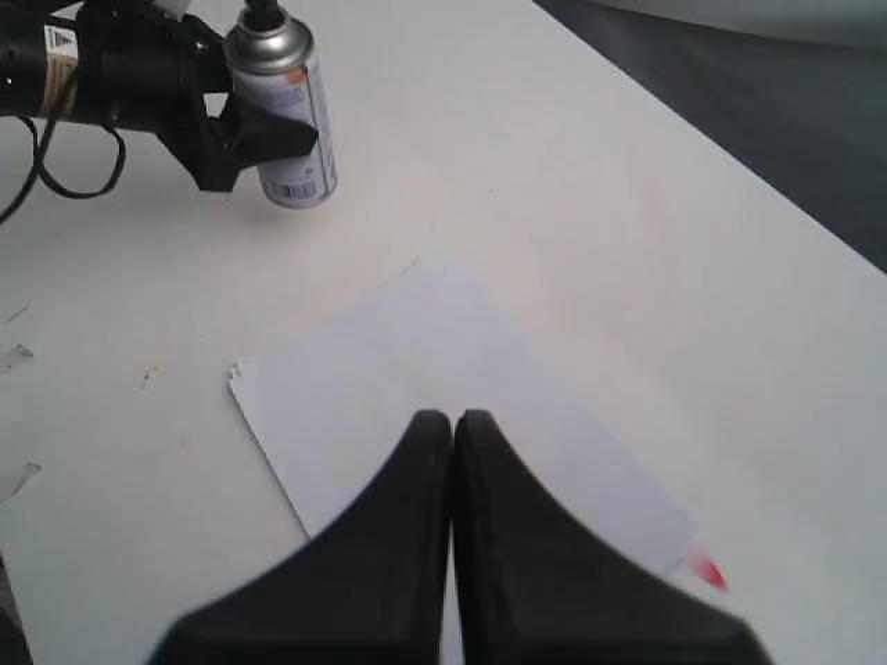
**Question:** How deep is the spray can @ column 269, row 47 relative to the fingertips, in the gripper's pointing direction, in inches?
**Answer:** 16.2 inches

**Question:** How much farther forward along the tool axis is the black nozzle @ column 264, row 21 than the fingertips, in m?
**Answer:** 0.417 metres

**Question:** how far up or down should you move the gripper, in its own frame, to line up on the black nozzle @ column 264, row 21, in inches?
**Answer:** up: 3.6 inches

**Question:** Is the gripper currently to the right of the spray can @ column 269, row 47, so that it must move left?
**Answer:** yes

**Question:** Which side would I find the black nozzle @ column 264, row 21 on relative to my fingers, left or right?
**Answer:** left

